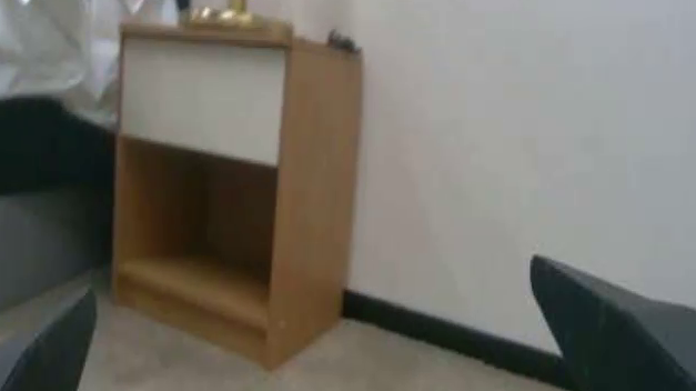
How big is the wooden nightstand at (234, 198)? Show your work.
Actual span ≈ 49.9 cm
Edges: (115, 191), (353, 205)
Span in the image = √((353 - 115)² + (205 - 191)²) = 238 px
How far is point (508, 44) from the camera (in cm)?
102.5
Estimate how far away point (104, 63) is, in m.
1.063
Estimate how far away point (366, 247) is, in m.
1.205
